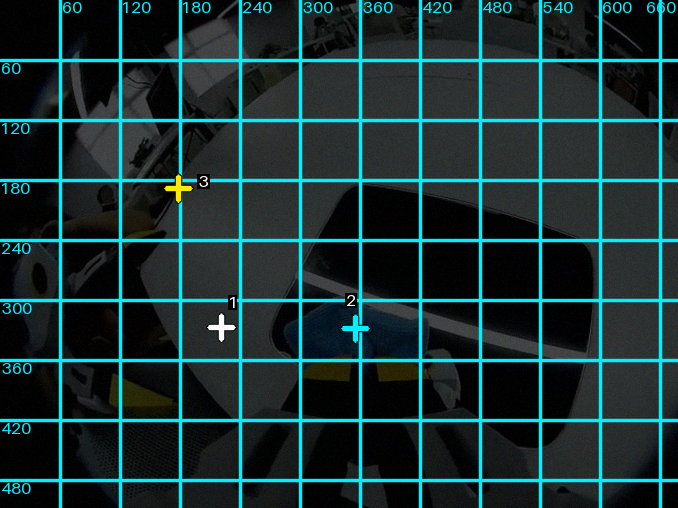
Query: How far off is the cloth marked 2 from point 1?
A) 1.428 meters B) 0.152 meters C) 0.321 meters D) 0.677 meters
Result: B)
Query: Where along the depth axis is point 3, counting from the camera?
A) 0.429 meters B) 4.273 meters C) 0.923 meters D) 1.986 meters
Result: A)
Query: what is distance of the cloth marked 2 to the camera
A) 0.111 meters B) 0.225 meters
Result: A)
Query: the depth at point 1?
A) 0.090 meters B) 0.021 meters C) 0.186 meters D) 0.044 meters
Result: C)
